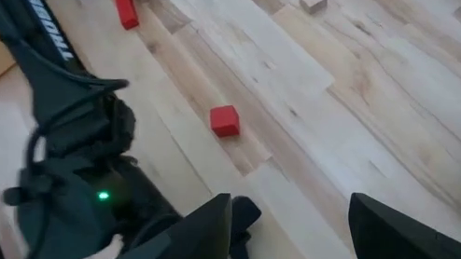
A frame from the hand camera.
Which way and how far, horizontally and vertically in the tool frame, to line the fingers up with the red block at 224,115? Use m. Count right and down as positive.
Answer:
-0.060, 0.031
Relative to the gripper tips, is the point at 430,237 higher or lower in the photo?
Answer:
lower
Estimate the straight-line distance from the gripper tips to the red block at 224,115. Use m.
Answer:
0.287
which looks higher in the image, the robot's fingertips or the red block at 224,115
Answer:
the red block at 224,115
